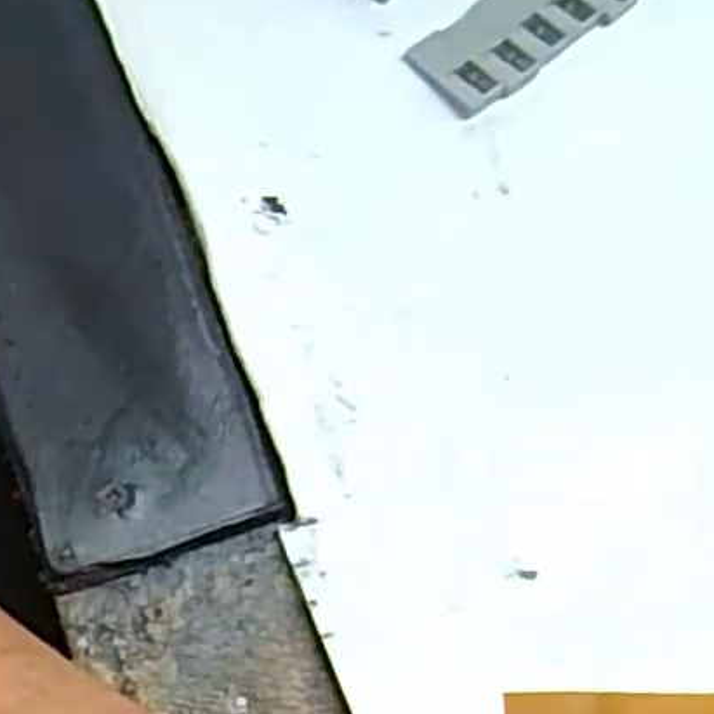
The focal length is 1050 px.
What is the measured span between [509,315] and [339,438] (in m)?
0.06

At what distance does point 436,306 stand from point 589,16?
0.10 meters

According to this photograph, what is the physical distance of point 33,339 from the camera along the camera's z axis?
255 mm

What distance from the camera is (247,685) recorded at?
24.0 cm

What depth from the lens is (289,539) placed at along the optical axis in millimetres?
251

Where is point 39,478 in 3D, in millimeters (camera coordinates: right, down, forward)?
(-75, 29, 241)

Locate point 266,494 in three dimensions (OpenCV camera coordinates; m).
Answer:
(-0.022, 0.033, 0.250)

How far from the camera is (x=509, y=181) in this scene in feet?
0.99

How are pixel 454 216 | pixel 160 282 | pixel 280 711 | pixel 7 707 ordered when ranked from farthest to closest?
pixel 454 216 → pixel 160 282 → pixel 280 711 → pixel 7 707

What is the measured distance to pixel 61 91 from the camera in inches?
11.23

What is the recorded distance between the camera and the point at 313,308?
0.921 ft

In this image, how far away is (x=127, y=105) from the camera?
0.28 m

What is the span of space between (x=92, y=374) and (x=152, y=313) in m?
0.02

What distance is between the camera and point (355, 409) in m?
0.27

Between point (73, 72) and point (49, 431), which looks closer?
point (49, 431)

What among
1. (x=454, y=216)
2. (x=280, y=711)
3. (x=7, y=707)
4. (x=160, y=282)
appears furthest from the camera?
(x=454, y=216)

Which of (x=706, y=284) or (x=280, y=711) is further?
(x=706, y=284)

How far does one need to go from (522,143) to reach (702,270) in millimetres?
59

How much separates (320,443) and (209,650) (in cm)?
5.8

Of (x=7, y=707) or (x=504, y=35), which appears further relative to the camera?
(x=504, y=35)

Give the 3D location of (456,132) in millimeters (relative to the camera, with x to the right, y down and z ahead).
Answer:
(27, -62, 308)

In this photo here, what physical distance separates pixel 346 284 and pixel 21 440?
0.10 metres

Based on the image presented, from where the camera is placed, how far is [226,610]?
9.71 inches
